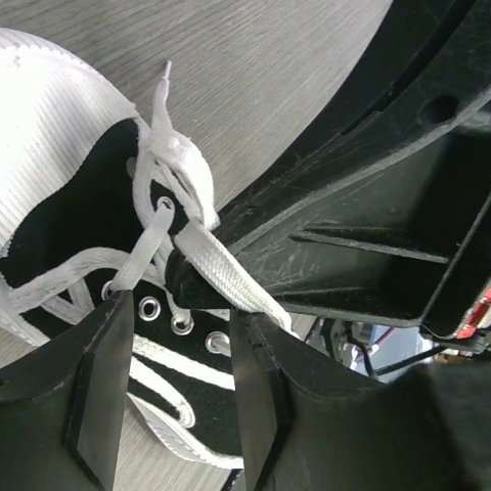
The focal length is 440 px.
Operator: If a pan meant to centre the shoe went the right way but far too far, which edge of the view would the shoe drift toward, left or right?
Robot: Right
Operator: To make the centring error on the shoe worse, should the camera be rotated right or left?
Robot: Right
